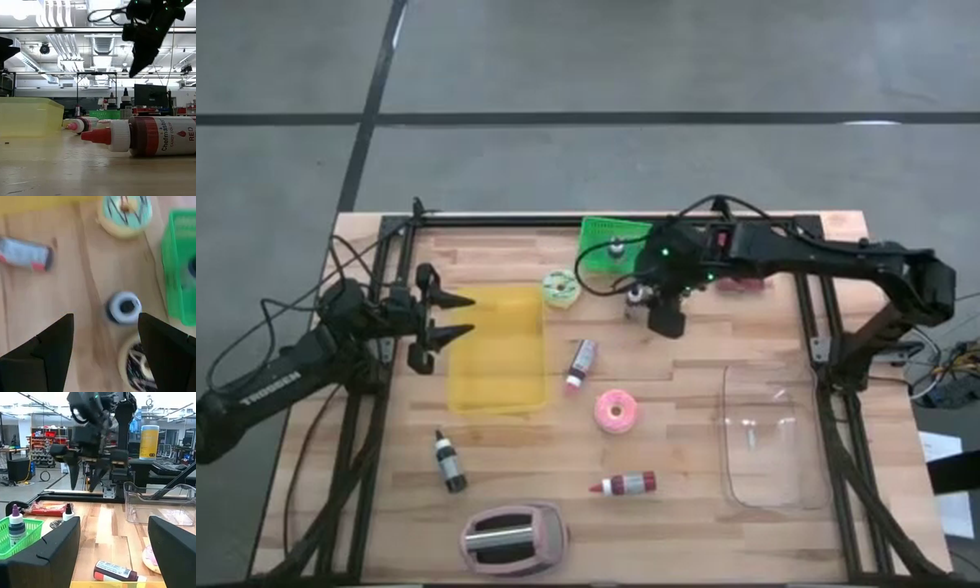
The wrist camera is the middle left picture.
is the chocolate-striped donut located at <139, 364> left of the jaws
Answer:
Nope
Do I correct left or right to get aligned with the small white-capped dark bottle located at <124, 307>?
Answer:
Right
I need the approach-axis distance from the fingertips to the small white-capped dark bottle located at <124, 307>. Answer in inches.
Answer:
Approximately 2.0 inches
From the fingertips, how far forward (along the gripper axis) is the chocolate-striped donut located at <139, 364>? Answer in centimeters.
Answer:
Approximately 7.7 centimeters
